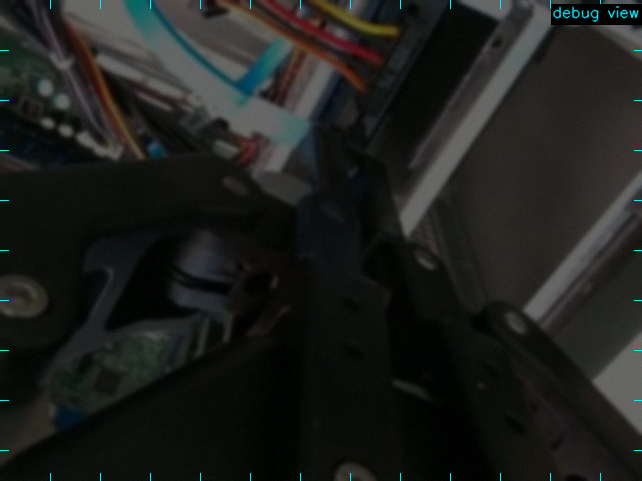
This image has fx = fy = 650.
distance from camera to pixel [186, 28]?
Approximately 30 centimetres
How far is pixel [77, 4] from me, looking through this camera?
Approximately 30 centimetres
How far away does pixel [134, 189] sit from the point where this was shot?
Approximately 10 centimetres
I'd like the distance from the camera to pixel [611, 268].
Approximately 16 centimetres
